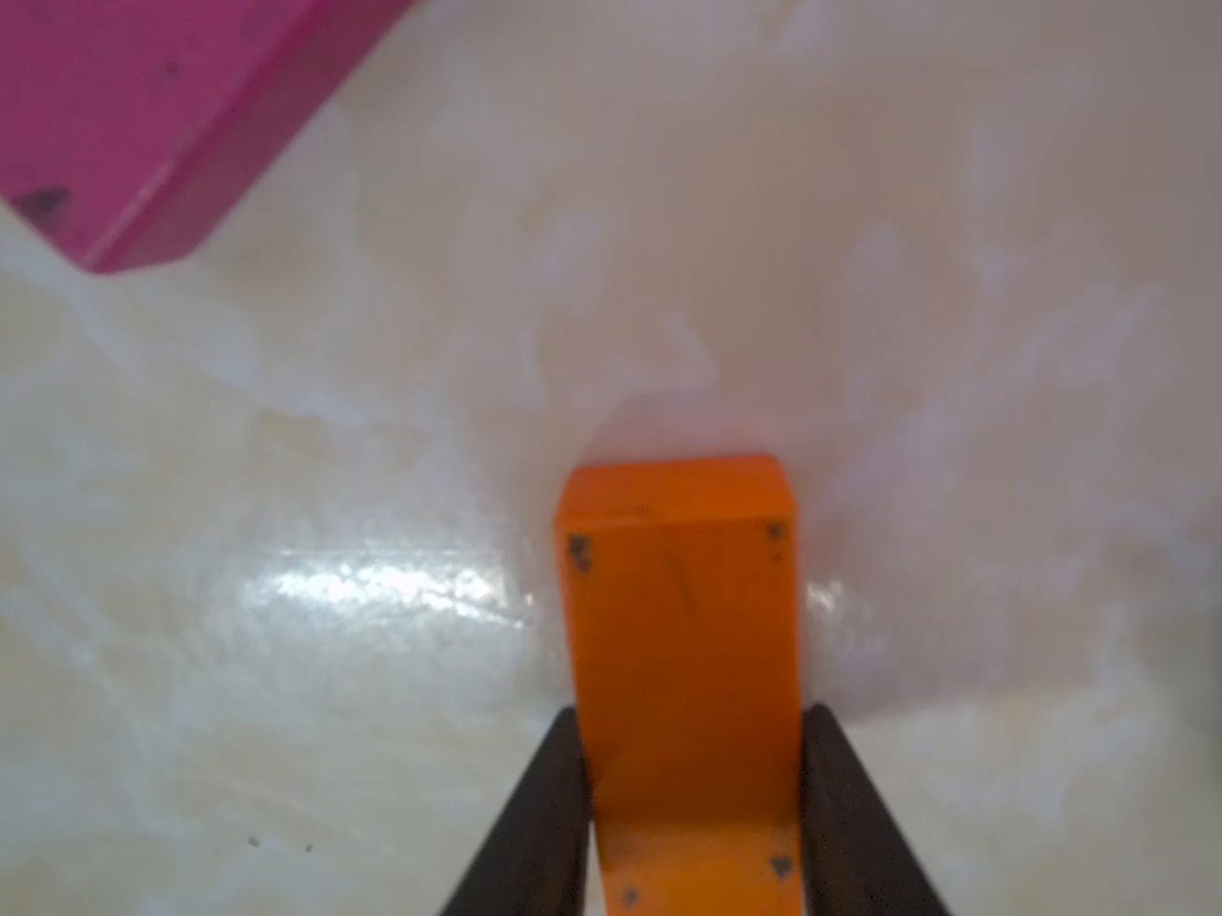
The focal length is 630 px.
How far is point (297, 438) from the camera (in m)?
0.084
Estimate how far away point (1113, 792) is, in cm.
10.7
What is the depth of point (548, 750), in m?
0.083
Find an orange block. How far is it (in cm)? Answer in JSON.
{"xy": [676, 539], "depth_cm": 7.4}
